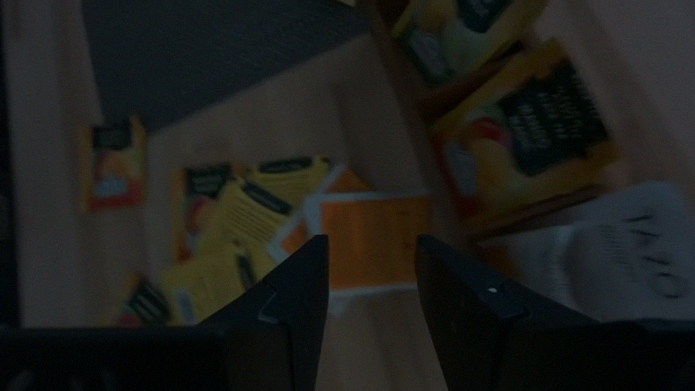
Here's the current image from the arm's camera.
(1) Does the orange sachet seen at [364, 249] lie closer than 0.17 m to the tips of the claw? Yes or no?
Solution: Yes
